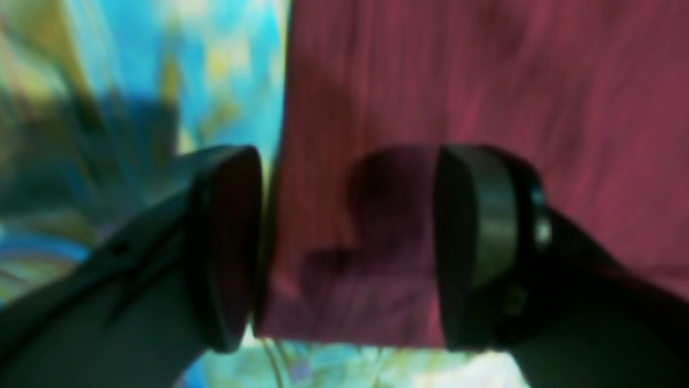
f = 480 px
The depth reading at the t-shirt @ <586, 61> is 14.7 cm.
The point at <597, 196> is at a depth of 15.1 cm.
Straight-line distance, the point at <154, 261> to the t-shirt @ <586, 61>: 13.5 cm.
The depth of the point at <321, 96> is 13.3 cm.
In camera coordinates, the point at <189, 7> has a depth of 12.6 cm.
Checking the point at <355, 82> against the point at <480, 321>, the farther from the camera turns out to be the point at <355, 82>.
